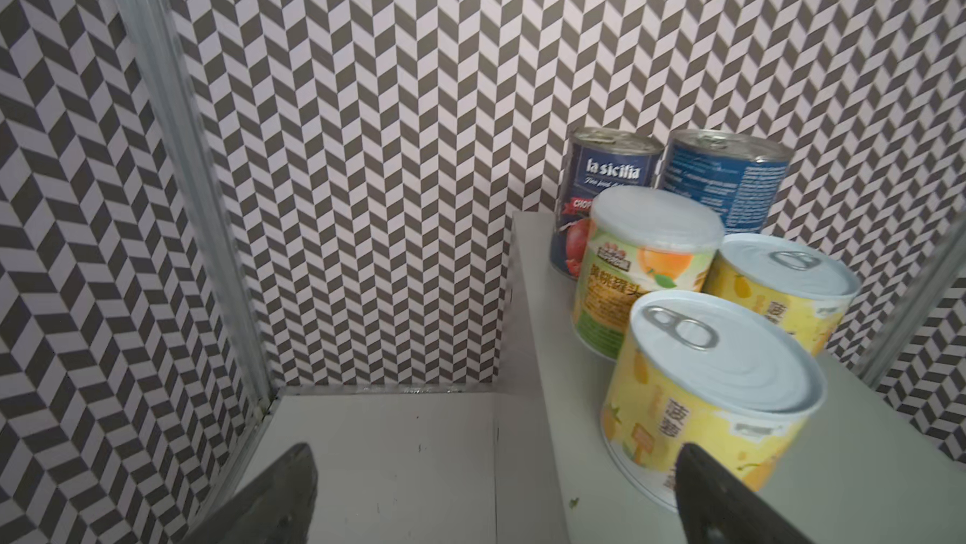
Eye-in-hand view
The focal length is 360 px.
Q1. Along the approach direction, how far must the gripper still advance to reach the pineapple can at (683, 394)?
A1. 0.043 meters.

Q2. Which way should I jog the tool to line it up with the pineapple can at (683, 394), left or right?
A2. Right.

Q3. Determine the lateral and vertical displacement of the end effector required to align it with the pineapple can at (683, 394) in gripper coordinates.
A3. 0.078 meters to the right, 0.022 meters down.

